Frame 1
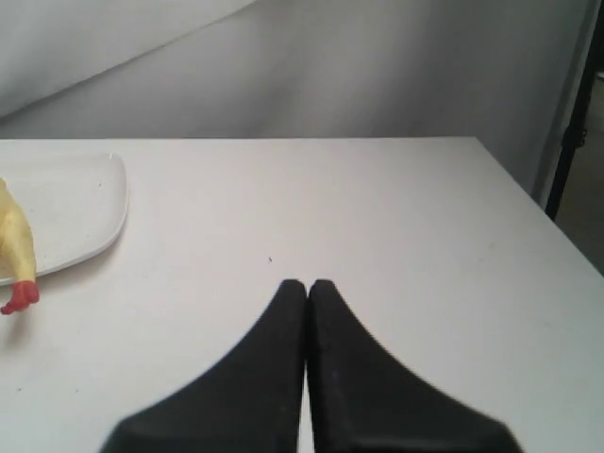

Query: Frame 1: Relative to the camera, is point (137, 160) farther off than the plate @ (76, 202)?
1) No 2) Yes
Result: 2)
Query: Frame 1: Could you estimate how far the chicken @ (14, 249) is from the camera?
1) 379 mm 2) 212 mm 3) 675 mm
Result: 1)
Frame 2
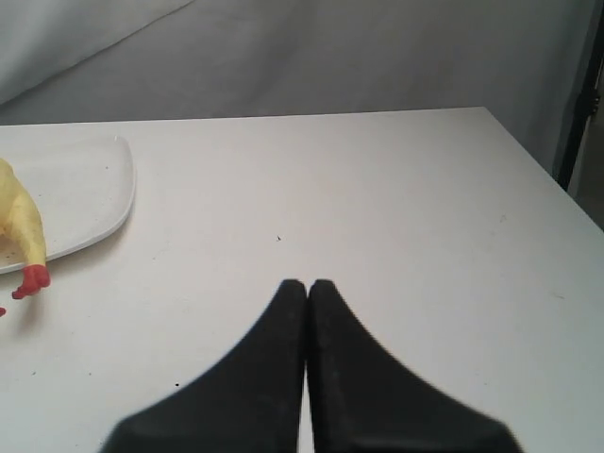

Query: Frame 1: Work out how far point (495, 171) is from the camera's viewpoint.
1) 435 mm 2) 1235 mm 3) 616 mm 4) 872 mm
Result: 3)
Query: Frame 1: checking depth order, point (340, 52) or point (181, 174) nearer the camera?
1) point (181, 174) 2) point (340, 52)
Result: 1)
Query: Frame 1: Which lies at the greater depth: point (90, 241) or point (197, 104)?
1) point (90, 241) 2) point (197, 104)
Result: 2)
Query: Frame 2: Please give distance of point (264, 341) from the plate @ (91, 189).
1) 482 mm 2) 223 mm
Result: 1)
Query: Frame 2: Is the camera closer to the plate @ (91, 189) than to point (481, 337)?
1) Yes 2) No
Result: 2)
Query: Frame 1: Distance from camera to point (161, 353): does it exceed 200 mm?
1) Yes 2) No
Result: 1)
